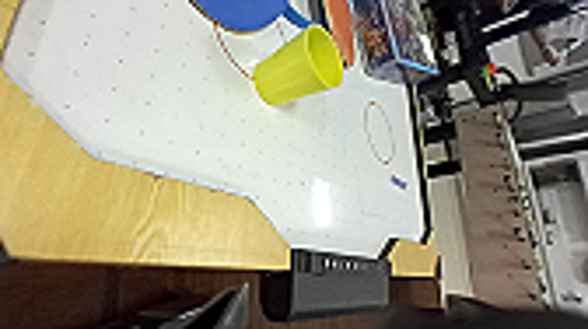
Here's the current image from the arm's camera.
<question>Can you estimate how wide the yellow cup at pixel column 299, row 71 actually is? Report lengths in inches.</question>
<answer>2.0 in</answer>
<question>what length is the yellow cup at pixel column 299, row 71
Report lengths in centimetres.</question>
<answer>10.1 cm</answer>
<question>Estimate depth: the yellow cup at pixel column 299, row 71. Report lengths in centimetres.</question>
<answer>33.4 cm</answer>
